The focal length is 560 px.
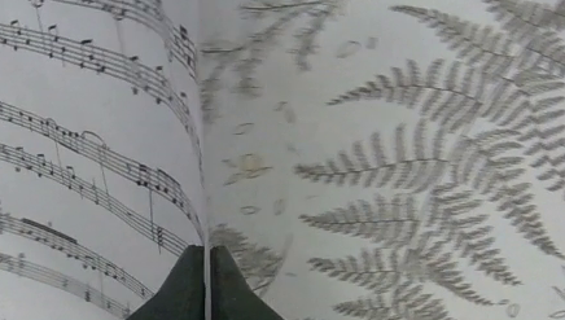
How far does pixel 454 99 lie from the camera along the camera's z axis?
22.2cm

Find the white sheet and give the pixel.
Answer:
(70, 132)

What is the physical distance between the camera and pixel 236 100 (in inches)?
9.09

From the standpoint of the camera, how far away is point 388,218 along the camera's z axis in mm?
223

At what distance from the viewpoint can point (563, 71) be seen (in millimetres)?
218

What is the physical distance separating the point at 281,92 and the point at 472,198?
0.08 metres

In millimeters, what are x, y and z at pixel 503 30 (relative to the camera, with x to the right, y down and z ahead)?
(80, -47, 220)

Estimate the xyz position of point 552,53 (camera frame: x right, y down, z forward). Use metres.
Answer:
(0.097, -0.038, 0.218)

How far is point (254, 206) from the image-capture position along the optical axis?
0.23m

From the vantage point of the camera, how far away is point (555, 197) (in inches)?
8.55

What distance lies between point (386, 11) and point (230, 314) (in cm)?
16.3

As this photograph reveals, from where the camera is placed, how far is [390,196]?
0.22m

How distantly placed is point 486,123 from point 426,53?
3.4cm

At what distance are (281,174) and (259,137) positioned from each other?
17mm

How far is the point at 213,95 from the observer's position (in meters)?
0.23
